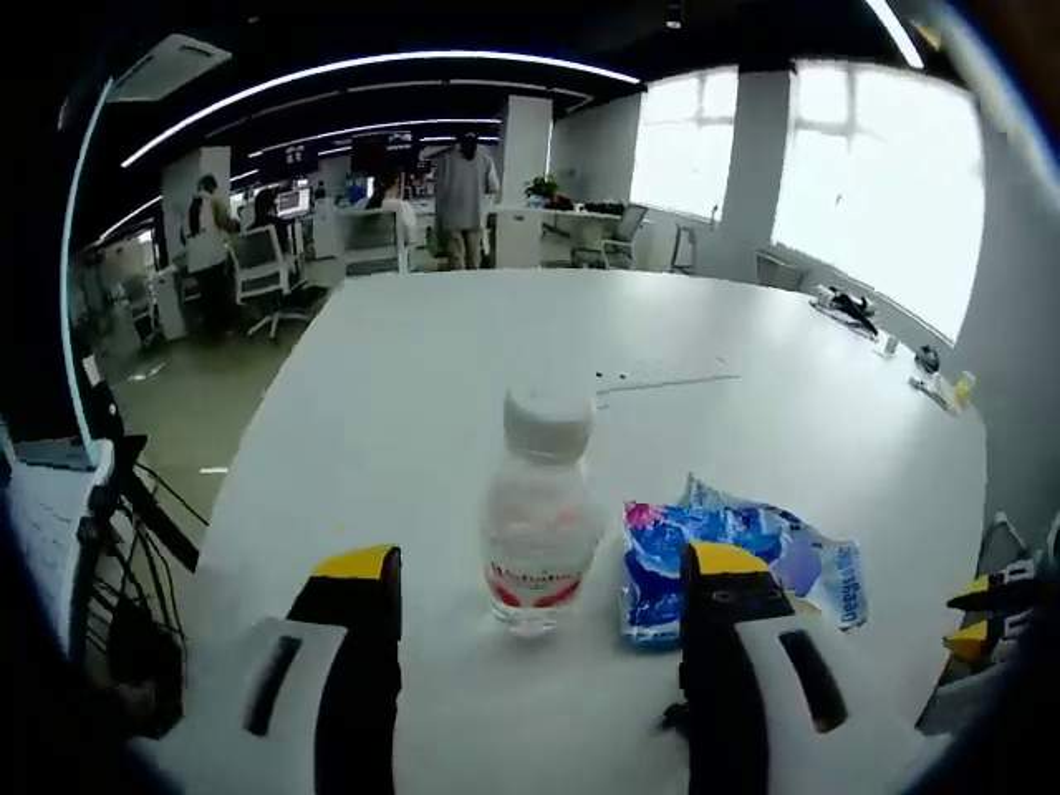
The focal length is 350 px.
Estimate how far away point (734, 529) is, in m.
0.237
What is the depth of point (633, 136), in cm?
370.6
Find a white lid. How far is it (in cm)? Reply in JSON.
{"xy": [547, 423], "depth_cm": 11.1}
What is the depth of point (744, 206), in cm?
242.4
